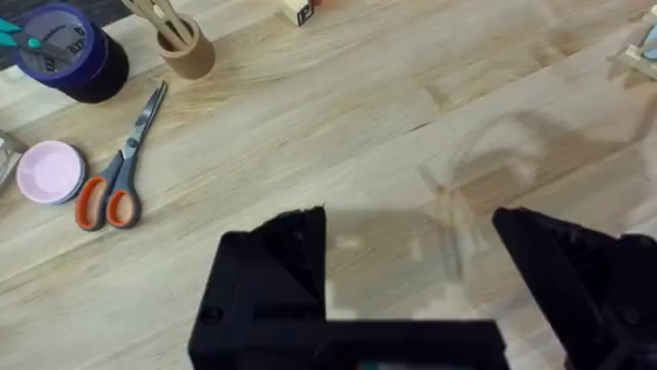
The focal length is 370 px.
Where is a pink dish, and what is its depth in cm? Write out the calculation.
Pixel: (49, 170)
Edges: (52, 140), (52, 204)
Span in the image = 204 - 140 = 64 px
Physical span ≈ 8.1 cm
Depth = focal length * physical span / span in the image = 370 * 8.1 / 64 = 46.8 cm
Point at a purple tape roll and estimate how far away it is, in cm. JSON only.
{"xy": [67, 46], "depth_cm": 43.6}
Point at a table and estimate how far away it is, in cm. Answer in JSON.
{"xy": [359, 123], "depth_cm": 48.4}
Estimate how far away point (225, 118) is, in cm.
49.0
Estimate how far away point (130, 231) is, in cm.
46.8
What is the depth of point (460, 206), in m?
0.463
